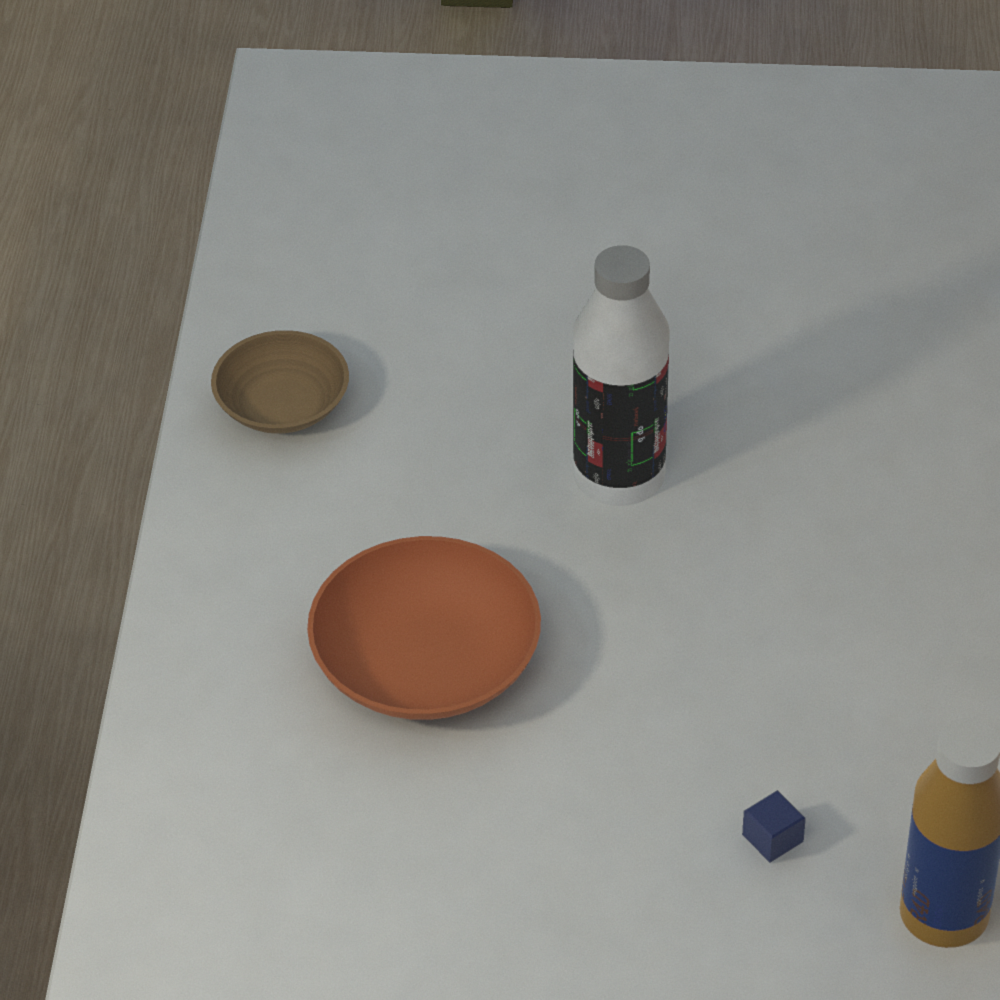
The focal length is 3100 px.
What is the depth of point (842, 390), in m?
1.847
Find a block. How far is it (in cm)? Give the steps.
Position in the image: (773, 826)
Edge pixels: (754, 805), (793, 847)
Span in pixels = sqrt((793 - 754)**2 + (847 - 805)**2) = 57 px
True span ~ 3.1 cm
Depth = focal length * true span / span in pixels = 3100 * 3.1 / 57 = 168.6 cm
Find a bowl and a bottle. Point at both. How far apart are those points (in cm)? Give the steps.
Bowl: pixel (280, 381), depth ~ 185.5 cm
Bottle: pixel (620, 383), depth ~ 171.4 cm
Difference in the image plane ~ 19.8 cm
Depth difference = 185.5 - 171.4 = 14.1 cm
Total distance = sqrt(difference in the image plane**2 + depth difference**2) = sqrt(19.8**2 + 14.1**2) = 24.3 cm
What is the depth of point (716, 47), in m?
3.126
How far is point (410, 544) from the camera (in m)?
1.730
